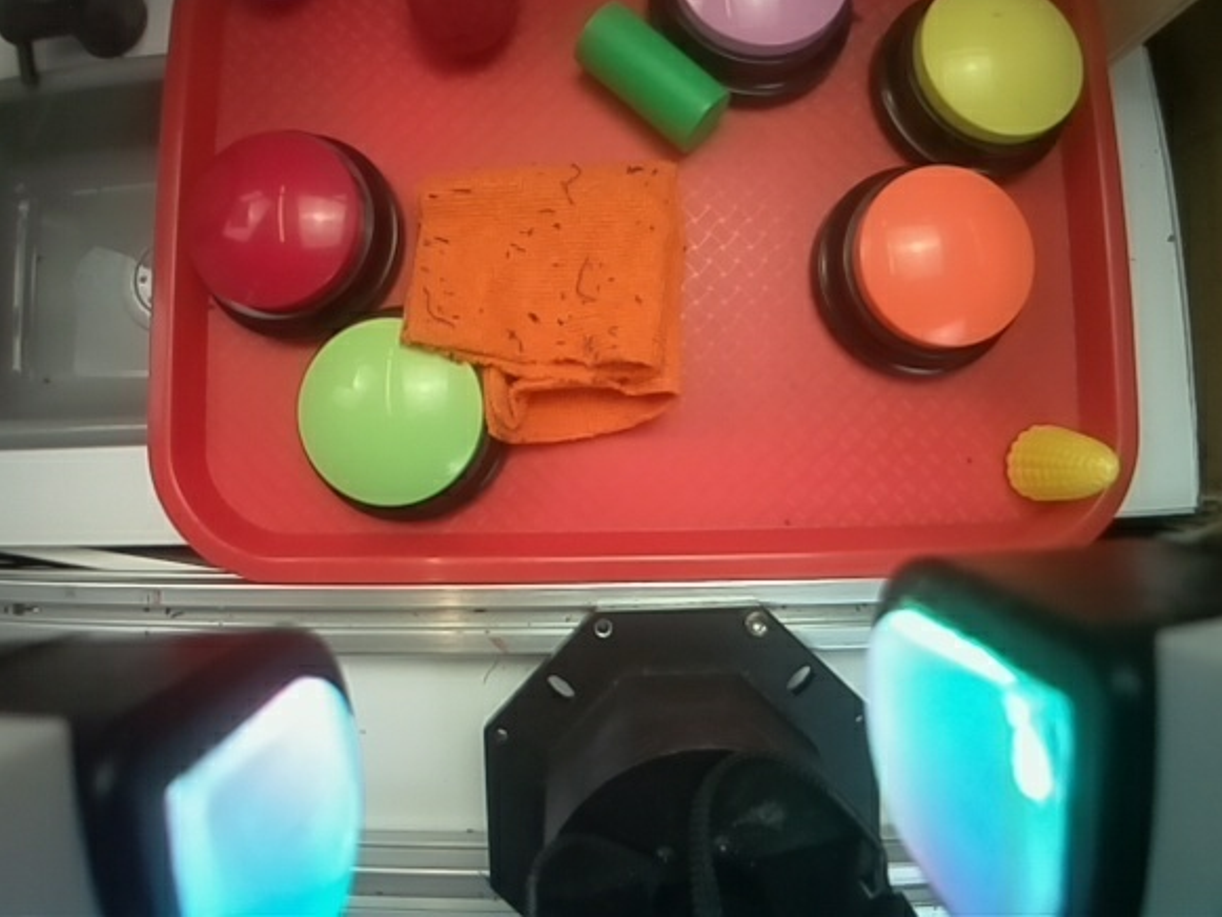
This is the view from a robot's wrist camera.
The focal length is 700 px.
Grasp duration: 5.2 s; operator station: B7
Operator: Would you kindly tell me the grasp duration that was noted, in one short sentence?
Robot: The grasp duration was 5.2 s.
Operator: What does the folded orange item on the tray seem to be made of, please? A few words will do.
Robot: Woven fabric or cloth
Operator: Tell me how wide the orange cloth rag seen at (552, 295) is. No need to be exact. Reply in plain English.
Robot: Maybe 10 cm.
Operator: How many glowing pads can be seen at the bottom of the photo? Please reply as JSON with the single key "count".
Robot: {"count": 2}
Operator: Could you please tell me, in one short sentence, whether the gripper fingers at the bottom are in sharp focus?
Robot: No, the gripper fingers look blurry.
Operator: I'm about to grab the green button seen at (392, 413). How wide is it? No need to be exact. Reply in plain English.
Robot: That'd be about 8 cm.
